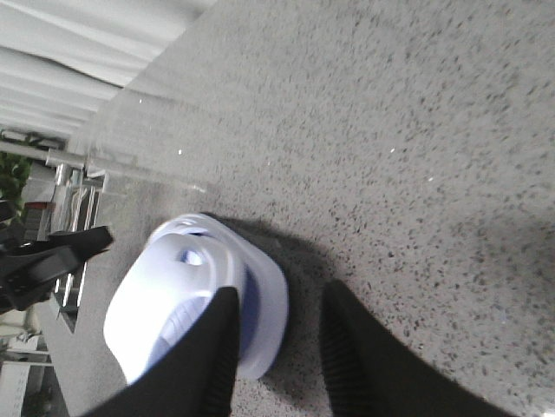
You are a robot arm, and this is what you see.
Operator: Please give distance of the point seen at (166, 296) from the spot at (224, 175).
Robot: 188 mm.
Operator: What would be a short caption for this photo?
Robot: Robot gripper near a white object on a speckled surface
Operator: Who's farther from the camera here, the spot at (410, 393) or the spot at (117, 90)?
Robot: The spot at (117, 90).
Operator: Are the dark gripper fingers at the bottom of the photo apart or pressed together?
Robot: The gripper fingers are apart, with a gap between them.
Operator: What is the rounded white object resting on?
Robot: A speckled grey surface
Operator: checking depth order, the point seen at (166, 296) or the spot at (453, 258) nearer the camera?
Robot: The spot at (453, 258).
